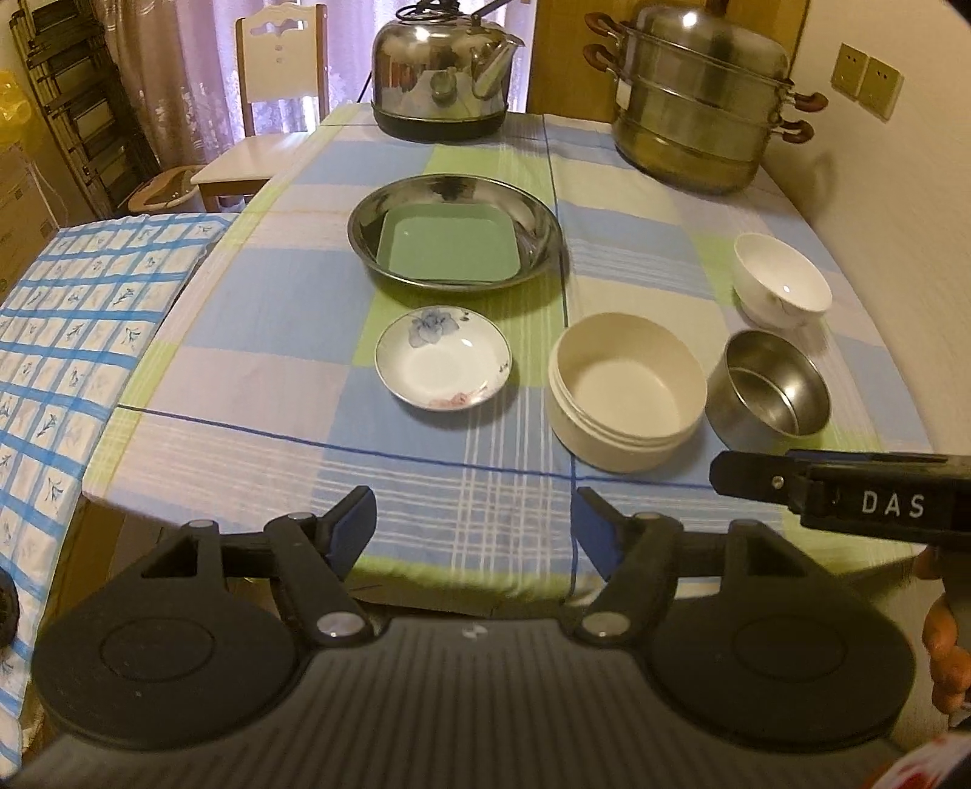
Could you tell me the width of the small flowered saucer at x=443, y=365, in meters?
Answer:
Approx. 0.104 m.
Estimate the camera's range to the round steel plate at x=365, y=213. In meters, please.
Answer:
Approx. 0.436 m.
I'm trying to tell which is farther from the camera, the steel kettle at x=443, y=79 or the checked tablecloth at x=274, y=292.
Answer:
The steel kettle.
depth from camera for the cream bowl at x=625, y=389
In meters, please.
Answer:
Approx. 0.348 m.
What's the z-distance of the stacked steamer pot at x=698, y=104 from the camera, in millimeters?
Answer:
Approx. 463 mm.
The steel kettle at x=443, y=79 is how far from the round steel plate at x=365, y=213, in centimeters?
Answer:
Approx. 28.7 cm.
